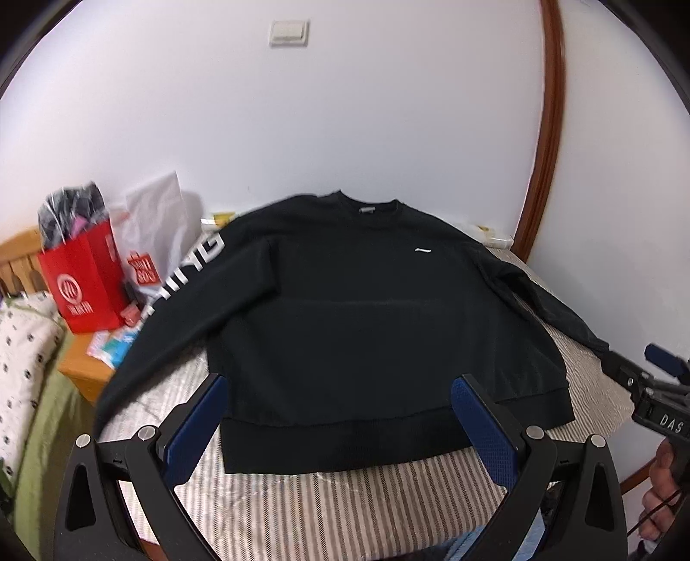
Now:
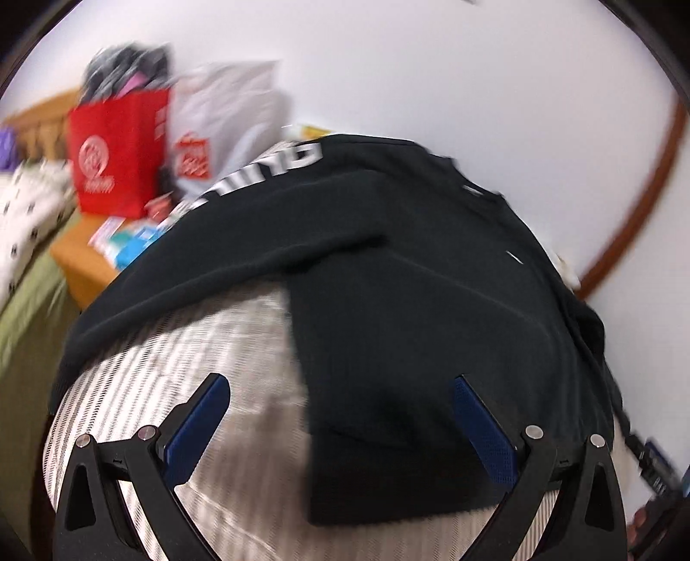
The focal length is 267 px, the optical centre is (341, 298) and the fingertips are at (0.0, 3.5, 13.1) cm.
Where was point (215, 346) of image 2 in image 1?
[176, 391]
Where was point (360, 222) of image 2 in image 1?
[253, 288]
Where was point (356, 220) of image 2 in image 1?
[250, 287]
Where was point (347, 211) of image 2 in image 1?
[244, 282]
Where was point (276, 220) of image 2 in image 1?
[199, 306]
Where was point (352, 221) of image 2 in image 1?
[247, 289]
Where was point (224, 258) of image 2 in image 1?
[171, 340]
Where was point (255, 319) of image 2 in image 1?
[195, 370]
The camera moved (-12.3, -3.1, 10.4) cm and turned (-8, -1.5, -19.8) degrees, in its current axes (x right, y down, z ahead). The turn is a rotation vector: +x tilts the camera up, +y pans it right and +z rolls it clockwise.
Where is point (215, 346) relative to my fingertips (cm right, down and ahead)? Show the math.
Same point in image 1: (176, 391)
Lens distortion: too large to triangulate
Depth ≈ 16.9 cm
Right of the camera ≈ -8.8 cm
Down from the camera ≈ 3.3 cm
From the fingertips = (right, down, depth) − fingertips = (-8.8, 3.3, 16.9) − (0.0, 3.5, 13.1) = (-8.8, -0.2, 3.8) cm
If I closed now, would that point be between the fingertips? no
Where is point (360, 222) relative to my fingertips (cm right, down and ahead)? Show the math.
Same point in image 1: (253, 288)
Lens distortion: small
With the camera's turn undone = (253, 288) rotated by (8, 1.5, 19.8) degrees = (274, 222)
Shift in x = 274 − 360 = -86 px
Pixels from centre = 274 − 341 = -67 px
Depth = (focal length × move right − pixels from centre × move ahead) / shift = (267 × (-12.3) − (-67) × 10.4) / (-86) = (-3284.1 − (-696.8)) / (-86) = -2587.3 / (-86) = 30.1 cm
Right of the camera ≈ 2.3 cm
Down from the camera ≈ -8.8 cm
From the fingertips = (right, down, depth) − fingertips = (2.3, -8.8, 30.1) − (0.0, 3.5, 13.1) = (2.3, -12.3, 17.0) cm
If I closed now, would that point be between the fingertips? no
